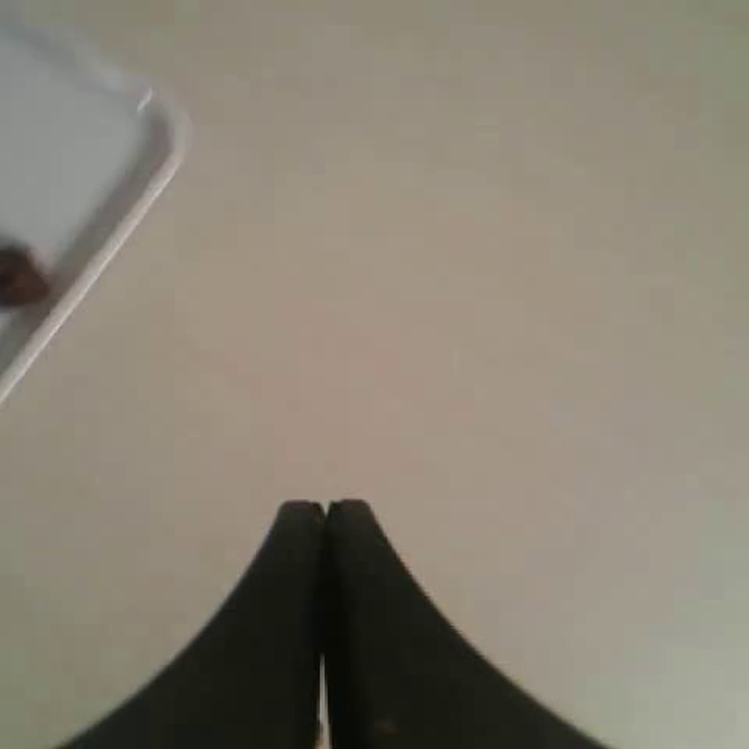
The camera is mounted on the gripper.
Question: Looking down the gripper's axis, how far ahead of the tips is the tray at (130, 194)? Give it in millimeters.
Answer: about 254 millimeters

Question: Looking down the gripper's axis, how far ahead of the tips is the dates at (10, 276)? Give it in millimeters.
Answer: about 214 millimeters

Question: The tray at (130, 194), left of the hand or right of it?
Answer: left

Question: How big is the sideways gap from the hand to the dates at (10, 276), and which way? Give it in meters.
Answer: 0.128 meters to the left

